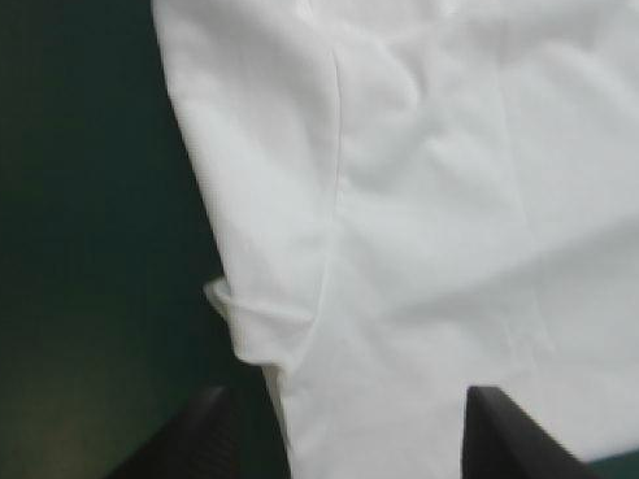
- In the tool frame, what is the left/right and up/down move toward the cloth located at (468, 183), in cm?
- Right 5.4 cm; up 0.3 cm.
- Please report the distance between the lens and the cloth located at (468, 183). Give it in cm.
- 29.0 cm.
